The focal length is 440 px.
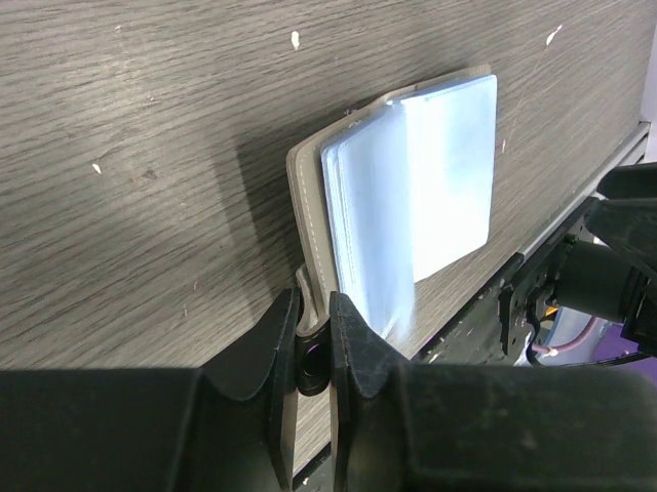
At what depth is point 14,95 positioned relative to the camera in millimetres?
102

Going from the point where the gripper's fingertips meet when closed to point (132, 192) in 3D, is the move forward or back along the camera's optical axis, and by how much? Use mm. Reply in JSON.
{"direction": "back", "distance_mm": 22}

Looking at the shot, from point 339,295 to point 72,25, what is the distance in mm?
102

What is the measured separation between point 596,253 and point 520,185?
114mm

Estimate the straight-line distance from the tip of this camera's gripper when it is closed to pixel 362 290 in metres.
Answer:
0.031

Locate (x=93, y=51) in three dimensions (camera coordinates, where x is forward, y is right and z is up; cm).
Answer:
(11.1, -6.0, 5.0)

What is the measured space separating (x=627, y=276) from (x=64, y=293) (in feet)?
1.298

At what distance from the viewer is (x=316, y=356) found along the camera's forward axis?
12.6 centimetres

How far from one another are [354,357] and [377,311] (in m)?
0.100

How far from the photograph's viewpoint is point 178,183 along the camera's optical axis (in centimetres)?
13.6

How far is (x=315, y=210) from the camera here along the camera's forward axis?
0.148m

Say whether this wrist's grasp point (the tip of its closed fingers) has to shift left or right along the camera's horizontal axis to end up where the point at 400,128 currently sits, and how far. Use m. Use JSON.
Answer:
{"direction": "right", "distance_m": 0.036}

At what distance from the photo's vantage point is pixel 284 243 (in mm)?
175

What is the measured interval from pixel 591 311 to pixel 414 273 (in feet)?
0.817

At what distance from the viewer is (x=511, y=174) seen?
12.31 inches

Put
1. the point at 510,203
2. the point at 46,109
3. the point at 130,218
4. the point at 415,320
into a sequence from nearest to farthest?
the point at 46,109, the point at 130,218, the point at 415,320, the point at 510,203

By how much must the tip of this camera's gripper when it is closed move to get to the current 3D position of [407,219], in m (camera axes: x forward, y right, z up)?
(0.051, 0.041, 0.031)

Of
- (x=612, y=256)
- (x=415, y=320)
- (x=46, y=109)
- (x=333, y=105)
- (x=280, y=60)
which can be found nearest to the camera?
(x=46, y=109)

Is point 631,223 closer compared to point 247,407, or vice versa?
point 247,407

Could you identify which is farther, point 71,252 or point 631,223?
point 631,223

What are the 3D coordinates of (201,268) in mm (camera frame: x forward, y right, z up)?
(150, -43, -8)

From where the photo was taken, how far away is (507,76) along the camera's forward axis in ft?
0.892

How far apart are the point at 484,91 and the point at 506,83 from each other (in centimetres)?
6.9

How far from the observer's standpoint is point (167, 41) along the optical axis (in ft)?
0.405

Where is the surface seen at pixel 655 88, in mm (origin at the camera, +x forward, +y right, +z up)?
(532, 389, 188)

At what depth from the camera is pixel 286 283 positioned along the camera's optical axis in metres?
0.181

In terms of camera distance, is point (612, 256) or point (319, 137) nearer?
point (319, 137)
